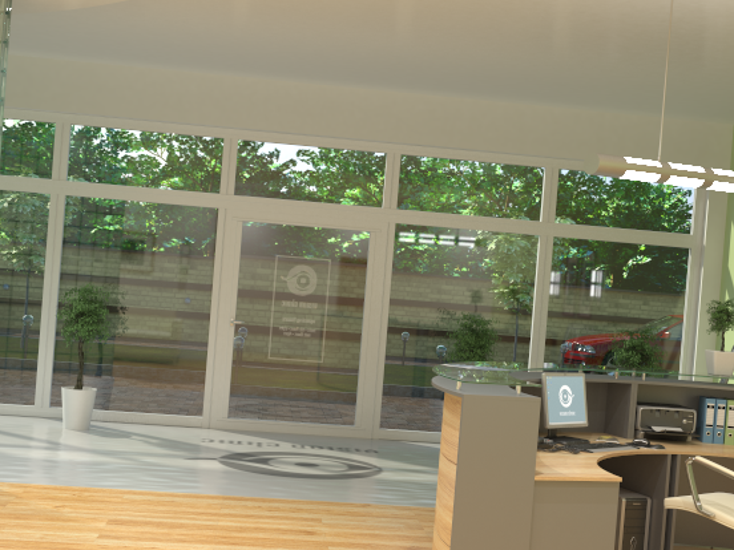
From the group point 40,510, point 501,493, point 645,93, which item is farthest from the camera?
point 645,93

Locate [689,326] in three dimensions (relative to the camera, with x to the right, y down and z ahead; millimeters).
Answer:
(3362, 534, 12215)

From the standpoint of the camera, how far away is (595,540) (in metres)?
5.59

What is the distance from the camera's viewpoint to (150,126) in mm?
11749

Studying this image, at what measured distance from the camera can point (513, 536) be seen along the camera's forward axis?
5415 millimetres

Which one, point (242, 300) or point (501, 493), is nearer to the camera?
point (501, 493)

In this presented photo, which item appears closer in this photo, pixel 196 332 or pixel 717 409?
pixel 717 409

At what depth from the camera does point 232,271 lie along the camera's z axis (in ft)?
38.8

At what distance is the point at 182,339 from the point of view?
38.7 feet

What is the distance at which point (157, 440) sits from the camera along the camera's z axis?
35.0 feet

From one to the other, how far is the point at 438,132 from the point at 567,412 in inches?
217

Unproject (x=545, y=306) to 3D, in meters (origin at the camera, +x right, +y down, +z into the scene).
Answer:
(1.84, 0.32, 12.09)

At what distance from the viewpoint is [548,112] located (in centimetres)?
1198

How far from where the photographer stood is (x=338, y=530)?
24.0ft

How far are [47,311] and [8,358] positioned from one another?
0.59 metres

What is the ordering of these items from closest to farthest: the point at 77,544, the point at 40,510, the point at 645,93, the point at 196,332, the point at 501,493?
the point at 501,493 → the point at 77,544 → the point at 40,510 → the point at 645,93 → the point at 196,332

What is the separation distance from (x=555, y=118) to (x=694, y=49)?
318 centimetres

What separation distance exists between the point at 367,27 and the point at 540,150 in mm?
3499

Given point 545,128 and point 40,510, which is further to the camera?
point 545,128

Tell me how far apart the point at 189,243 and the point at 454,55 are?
354 centimetres

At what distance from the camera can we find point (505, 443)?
17.7ft

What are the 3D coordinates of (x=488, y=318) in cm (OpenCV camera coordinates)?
(125, 44, 1205)

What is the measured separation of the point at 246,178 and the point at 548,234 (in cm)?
313
